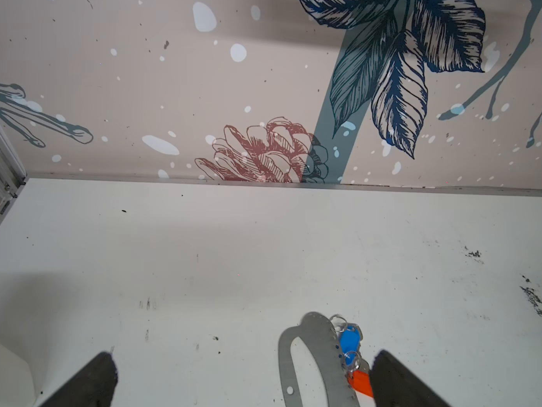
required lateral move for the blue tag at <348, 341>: Right.
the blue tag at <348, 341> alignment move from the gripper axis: 143mm right, then 205mm down.
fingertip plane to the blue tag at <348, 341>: 171mm.
